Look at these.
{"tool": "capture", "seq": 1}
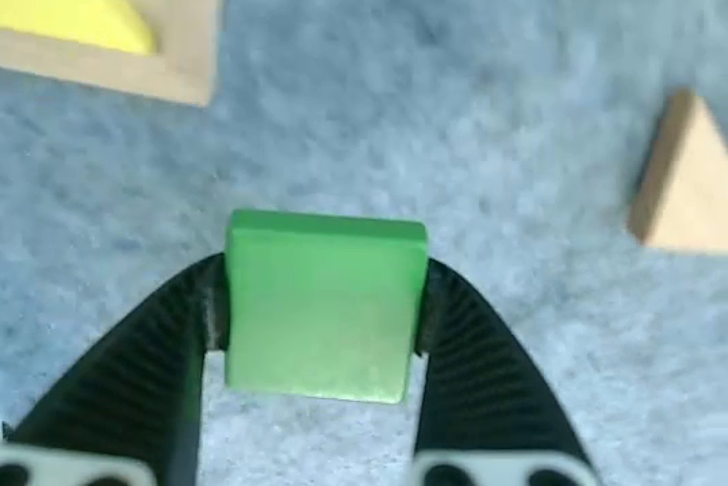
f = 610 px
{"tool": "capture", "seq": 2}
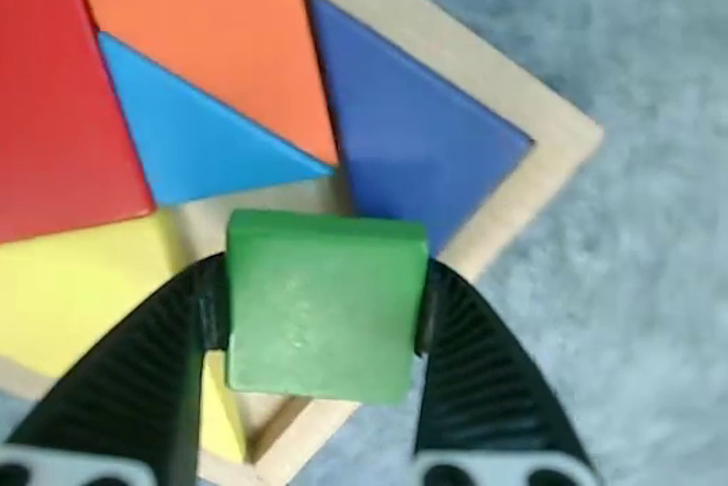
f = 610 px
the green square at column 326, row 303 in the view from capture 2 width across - 3.4 centimetres
